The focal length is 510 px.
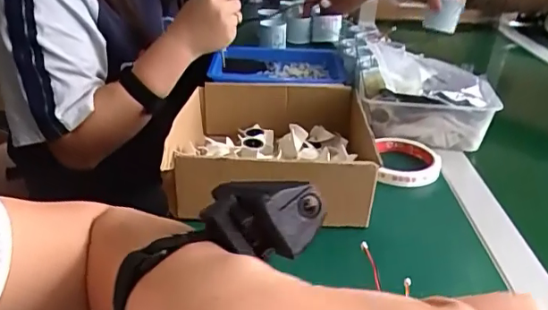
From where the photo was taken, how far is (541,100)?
1325mm

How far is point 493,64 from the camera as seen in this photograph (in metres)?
1.268

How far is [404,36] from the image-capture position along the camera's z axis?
1236mm

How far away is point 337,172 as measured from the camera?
1.478ft

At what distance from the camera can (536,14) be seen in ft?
4.006

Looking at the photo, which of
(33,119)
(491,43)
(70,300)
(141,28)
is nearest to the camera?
(70,300)

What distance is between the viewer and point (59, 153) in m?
0.661

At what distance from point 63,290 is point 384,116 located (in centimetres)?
44.4

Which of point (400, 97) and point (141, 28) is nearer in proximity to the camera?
point (400, 97)

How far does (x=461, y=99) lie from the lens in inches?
23.95

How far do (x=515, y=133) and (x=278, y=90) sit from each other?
3.250ft

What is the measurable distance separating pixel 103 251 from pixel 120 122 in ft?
1.302

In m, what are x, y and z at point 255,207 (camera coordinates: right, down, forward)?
(-0.008, 0.023, 0.229)

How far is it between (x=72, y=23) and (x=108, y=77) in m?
0.084

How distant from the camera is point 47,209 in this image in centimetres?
32.1

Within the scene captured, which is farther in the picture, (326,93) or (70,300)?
(326,93)

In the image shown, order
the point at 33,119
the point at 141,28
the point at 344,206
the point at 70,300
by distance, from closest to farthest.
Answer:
1. the point at 70,300
2. the point at 344,206
3. the point at 33,119
4. the point at 141,28

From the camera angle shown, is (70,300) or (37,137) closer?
(70,300)

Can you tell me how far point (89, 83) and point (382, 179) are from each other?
38.9cm

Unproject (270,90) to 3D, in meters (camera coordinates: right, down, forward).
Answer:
(-0.004, -0.077, 0.617)

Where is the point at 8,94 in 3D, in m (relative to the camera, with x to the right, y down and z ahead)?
(-0.338, -0.077, 0.648)

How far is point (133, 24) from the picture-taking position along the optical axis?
709 millimetres

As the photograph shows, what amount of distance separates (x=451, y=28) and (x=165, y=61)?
460 millimetres
